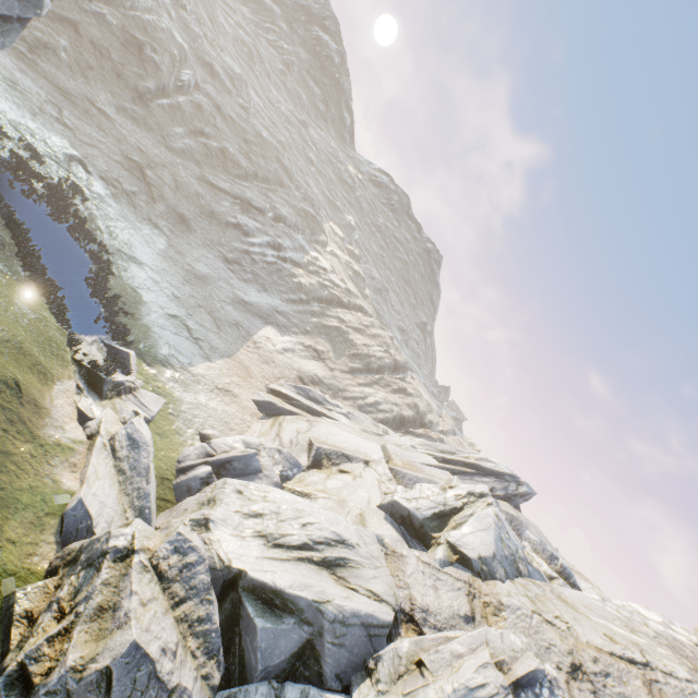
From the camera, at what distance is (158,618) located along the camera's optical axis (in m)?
5.61

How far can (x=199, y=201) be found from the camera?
29000 mm

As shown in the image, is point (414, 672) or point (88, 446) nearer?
point (414, 672)

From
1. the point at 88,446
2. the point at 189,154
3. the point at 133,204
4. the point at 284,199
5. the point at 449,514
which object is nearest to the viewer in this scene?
the point at 88,446

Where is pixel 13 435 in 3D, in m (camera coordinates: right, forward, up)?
(-6.98, 7.27, -1.81)

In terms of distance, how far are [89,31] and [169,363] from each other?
26617 mm

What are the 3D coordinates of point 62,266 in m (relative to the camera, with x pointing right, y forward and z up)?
(-11.29, 13.77, 3.25)

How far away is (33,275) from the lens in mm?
11211

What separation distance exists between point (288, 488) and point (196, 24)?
53.4m

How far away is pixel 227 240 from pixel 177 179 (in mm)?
5638

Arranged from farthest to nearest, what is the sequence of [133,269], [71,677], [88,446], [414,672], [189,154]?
[189,154] > [133,269] > [88,446] > [414,672] > [71,677]

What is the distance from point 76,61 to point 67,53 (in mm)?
669

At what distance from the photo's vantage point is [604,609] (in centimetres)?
1252

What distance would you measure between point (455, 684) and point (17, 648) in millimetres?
7531

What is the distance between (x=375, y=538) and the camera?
39.3 ft

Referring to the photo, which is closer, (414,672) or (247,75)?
(414,672)

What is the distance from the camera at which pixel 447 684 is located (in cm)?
694

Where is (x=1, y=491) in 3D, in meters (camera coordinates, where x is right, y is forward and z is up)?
(-6.44, 6.47, -2.64)

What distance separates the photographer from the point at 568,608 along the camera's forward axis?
11.5 m

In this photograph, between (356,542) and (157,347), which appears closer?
(356,542)

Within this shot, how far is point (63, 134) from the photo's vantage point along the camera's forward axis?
19.1 metres

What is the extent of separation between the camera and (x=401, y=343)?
6159 centimetres

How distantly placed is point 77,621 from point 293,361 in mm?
22628
